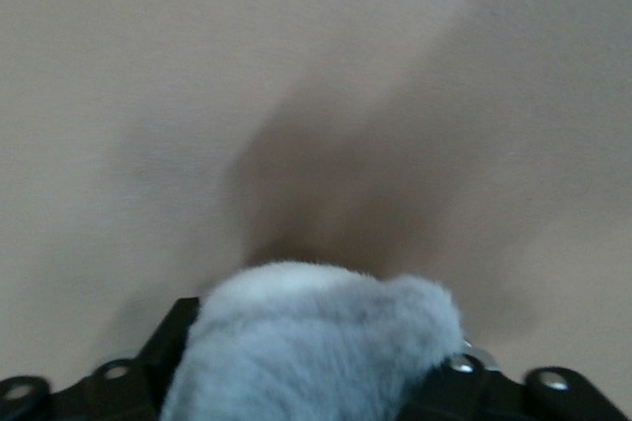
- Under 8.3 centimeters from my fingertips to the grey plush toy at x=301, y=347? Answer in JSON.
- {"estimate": true}
